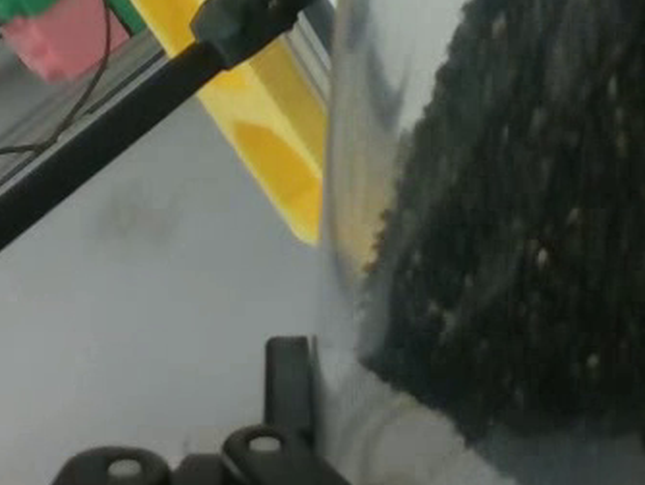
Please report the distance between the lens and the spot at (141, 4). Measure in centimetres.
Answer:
Somewhere near 85.6 centimetres.
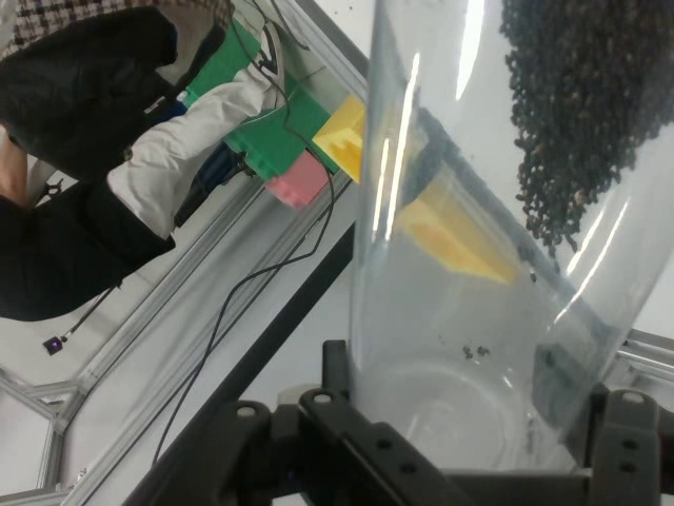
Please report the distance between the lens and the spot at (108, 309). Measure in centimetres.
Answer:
Somewhere near 377.4 centimetres.
